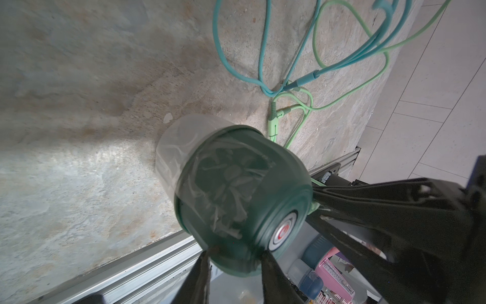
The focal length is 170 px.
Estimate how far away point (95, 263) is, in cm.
14.9
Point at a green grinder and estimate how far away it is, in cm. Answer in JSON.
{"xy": [233, 216], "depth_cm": 8.1}
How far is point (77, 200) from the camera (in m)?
0.121
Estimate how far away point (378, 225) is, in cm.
10.5
